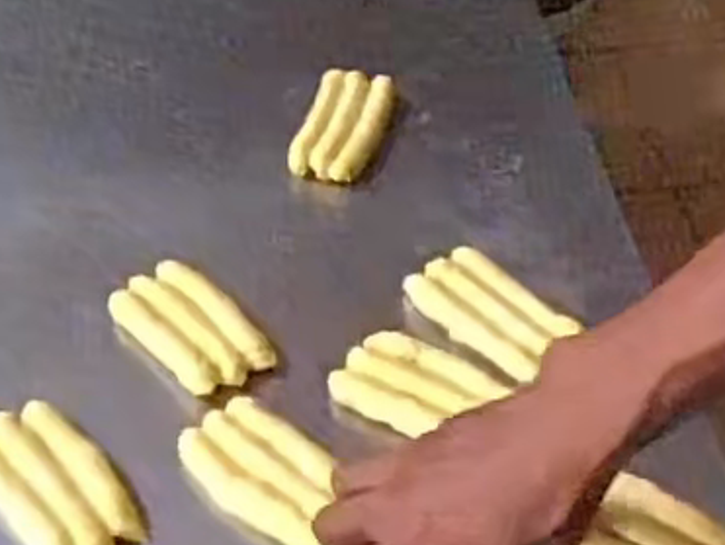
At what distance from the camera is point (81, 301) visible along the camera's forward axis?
0.72m

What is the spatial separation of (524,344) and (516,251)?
0.11m

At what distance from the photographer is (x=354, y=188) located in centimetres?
77.3

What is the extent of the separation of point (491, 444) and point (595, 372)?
60 mm

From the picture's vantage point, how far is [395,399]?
0.65 metres

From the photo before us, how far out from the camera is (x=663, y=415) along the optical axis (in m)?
0.46

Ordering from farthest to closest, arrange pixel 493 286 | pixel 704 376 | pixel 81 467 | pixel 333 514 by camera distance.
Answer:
pixel 493 286, pixel 81 467, pixel 333 514, pixel 704 376

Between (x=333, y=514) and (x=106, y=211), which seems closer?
(x=333, y=514)

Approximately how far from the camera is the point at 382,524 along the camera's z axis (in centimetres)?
52.8

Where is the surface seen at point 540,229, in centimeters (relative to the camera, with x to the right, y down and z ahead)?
(11.5, -2.8, 75.7)

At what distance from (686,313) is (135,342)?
353 mm

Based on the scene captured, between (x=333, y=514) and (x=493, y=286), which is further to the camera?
(x=493, y=286)

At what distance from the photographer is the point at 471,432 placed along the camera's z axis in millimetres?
523

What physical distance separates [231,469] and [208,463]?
1.5cm

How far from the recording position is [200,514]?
618 mm

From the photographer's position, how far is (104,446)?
64.0cm

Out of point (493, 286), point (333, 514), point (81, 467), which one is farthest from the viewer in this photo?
point (493, 286)

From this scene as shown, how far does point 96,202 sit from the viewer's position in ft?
2.47

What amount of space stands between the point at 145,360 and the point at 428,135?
0.26 meters

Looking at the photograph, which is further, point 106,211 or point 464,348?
point 106,211

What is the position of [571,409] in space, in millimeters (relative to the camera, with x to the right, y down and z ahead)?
(87, 57, 485)

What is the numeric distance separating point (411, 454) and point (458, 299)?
0.16 metres

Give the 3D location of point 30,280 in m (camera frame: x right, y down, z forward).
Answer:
(-0.199, 0.005, 0.728)
